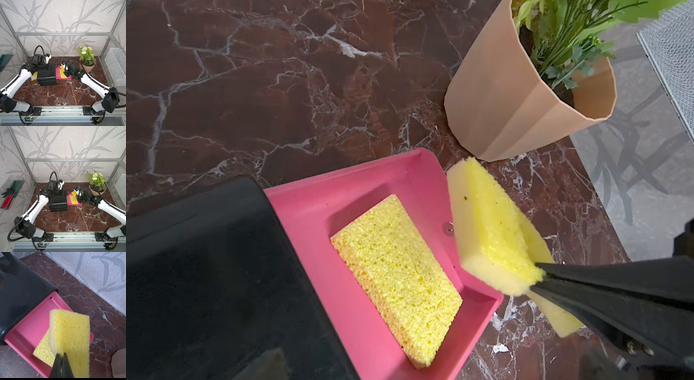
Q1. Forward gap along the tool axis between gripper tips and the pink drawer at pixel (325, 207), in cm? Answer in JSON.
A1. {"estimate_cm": 14.9}

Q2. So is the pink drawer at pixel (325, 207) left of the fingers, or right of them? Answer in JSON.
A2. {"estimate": "left"}

